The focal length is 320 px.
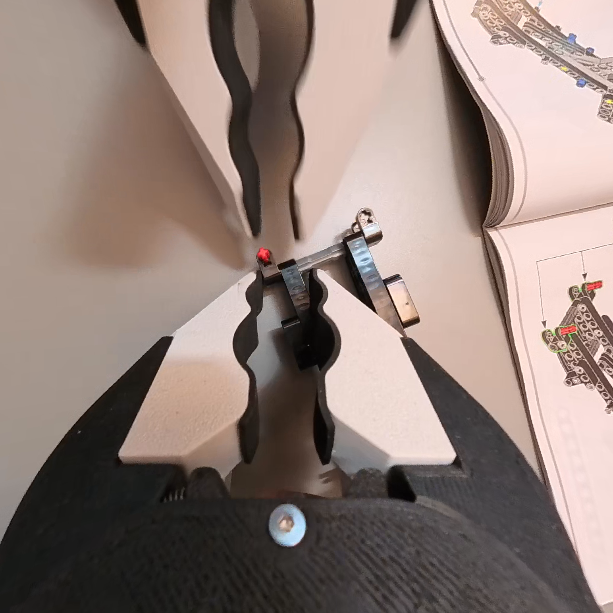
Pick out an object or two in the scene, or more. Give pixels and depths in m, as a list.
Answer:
- small red pin (263,253): 0.134 m
- lego assembly (363,272): 0.141 m
- white table (29,168): 0.148 m

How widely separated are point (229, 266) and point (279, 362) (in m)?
0.055

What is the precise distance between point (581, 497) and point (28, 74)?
34.9 centimetres

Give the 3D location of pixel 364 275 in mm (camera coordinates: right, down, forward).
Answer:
(24, -14, 141)

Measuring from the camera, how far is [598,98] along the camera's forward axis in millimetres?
156

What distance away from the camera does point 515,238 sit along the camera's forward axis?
16.8cm

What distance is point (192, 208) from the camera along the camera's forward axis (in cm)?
15.7

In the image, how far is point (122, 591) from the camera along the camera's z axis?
42 millimetres

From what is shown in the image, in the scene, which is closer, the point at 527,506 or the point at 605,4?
the point at 527,506

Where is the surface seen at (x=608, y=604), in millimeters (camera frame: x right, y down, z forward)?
(151, 150, 173)

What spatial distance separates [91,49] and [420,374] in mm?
213

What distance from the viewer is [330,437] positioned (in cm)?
7.3

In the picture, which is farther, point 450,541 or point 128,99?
point 128,99

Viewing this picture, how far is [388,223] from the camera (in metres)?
0.167

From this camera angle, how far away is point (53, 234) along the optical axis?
149mm

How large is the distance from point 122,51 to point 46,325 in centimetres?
14.3

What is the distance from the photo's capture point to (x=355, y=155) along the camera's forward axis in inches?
6.55

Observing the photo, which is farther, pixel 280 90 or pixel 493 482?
pixel 280 90
